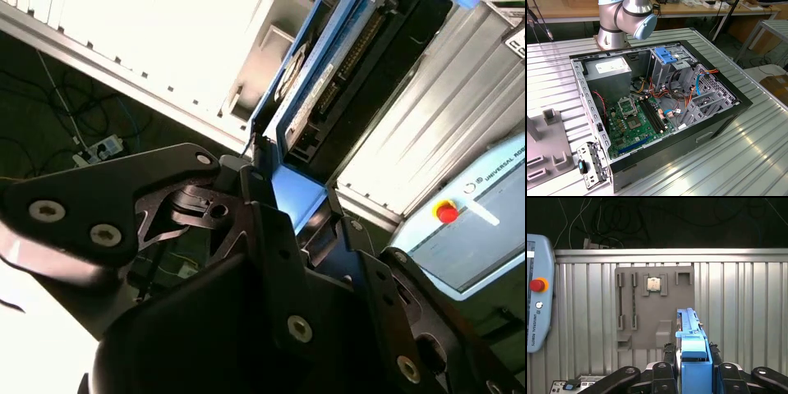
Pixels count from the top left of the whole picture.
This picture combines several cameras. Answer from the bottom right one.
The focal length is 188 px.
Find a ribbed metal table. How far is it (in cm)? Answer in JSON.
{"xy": [763, 309], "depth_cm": 50.0}
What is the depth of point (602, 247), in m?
1.282
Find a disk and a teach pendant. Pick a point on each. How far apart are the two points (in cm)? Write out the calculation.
Disk: at (693, 329), depth ≈ 16.4 cm
Teach pendant: at (536, 301), depth ≈ 45.7 cm
Offset across the image ≈ 36.3 cm
Depth offset = 45.7 - 16.4 = 29.3 cm
Straight-line distance = √(offset across the image² + depth offset²) = √(36.3² + 29.3²) = 46.6 cm
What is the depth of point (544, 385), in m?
0.501
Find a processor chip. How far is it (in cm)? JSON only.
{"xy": [653, 283], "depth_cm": 47.5}
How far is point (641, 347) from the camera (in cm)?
49.3
